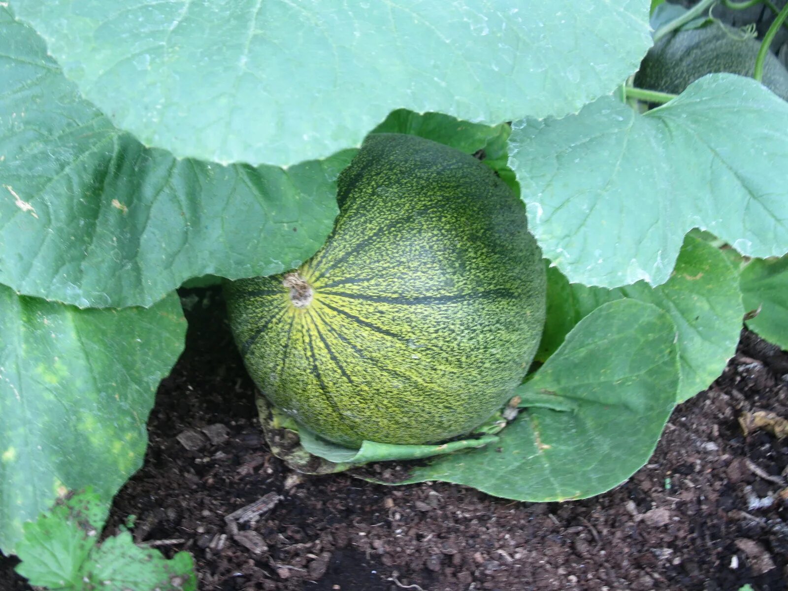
Q: How far does the twig on soil at (x=254, y=509) sit from the round green melon at (x=401, y=302)? Measure in millimetres. Just the number.
A: 186
Q: 400 millimeters — is the round green melon at (x=401, y=302) closer than that to the camera?
A: No
Q: How far is the surface at (x=302, y=213) from where the picture was taken? Measure in millimetres. Just the number.
A: 702
